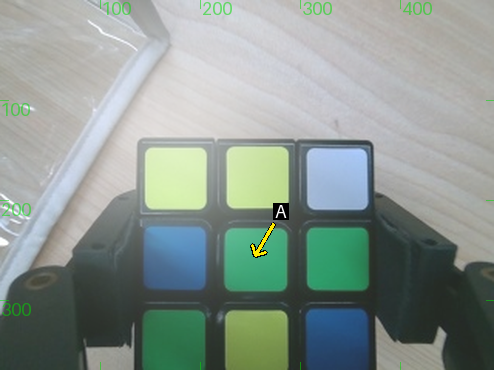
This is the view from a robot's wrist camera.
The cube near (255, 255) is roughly 0.015 metres across.
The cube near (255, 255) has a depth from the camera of 0.080 metres.
